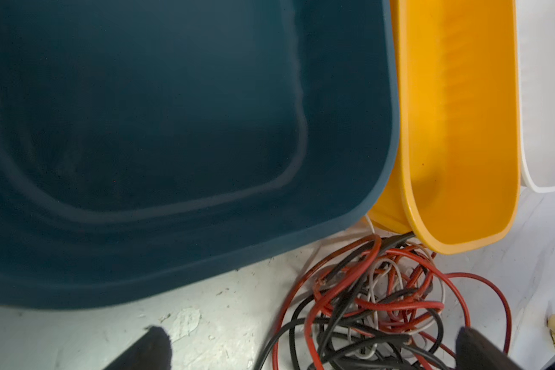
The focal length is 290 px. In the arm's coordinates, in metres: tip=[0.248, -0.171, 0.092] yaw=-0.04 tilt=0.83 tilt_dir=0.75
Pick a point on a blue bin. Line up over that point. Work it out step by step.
Blue bin: at (157, 81)
Going straight down, the gripper lands at: (226, 294)
Error right in the picture ≈ -0.038 m
Error up in the picture ≈ 0.098 m
Picture right, in the arm's axes = (cos(yaw), sin(yaw)) = (cos(-0.04), sin(-0.04)) = (0.999, -0.040)
Picture up, in the arm's axes = (-sin(yaw), cos(yaw)) = (0.040, 0.999)
Move = error right · picture right + error up · picture up = -0.038 · (0.999, -0.040) + 0.098 · (0.040, 0.999) = (-0.034, 0.099) m
New position = tip + move = (0.248, -0.171) + (-0.034, 0.099) = (0.214, -0.072) m
Length of the move = √((-0.034)² + 0.099²) = 0.105 m
Lined up before moving (within 0.02 m)? 0.105 ≥ 0.02, so no
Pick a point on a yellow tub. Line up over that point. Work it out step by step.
Yellow tub: at (450, 195)
Going straight down, the gripper lands at: (226, 294)
Error right in the picture ≈ 0.207 m
Error up in the picture ≈ 0.053 m
Picture right, in the arm's axes = (cos(yaw), sin(yaw)) = (cos(-0.04), sin(-0.04)) = (0.999, -0.040)
Picture up, in the arm's axes = (-sin(yaw), cos(yaw)) = (0.040, 0.999)
Move = error right · picture right + error up · picture up = 0.207 · (0.999, -0.040) + 0.053 · (0.040, 0.999) = (0.209, 0.045) m
New position = tip + move = (0.248, -0.171) + (0.209, 0.045) = (0.457, -0.126) m
Length of the move = √(0.209² + 0.045²) = 0.214 m
Lined up before moving (within 0.02 m)? 0.214 ≥ 0.02, so no
